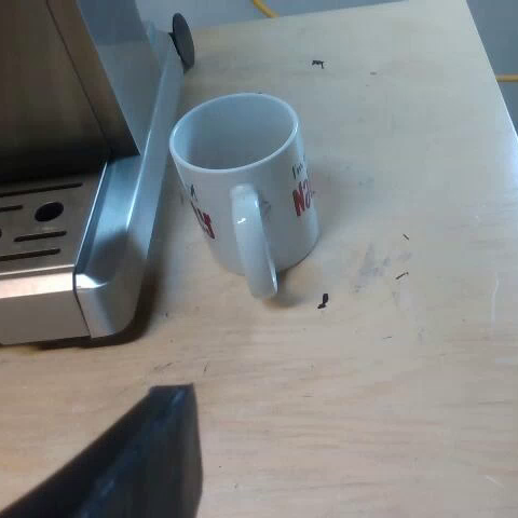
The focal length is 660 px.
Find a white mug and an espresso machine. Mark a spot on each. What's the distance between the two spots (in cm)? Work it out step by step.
White mug: pixel (235, 146), depth ≈ 45.5 cm
Espresso machine: pixel (89, 76), depth ≈ 43.4 cm
Difference across the image ≈ 10.1 cm
Depth difference = 45.5 - 43.4 = 2.1 cm
Total distance = sqrt(difference across the image^2 + depth difference^2) = sqrt(10.1^2 + 2.1^2) = 10.3 cm
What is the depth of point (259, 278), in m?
0.40
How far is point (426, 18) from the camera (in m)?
0.68
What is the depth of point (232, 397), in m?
0.39
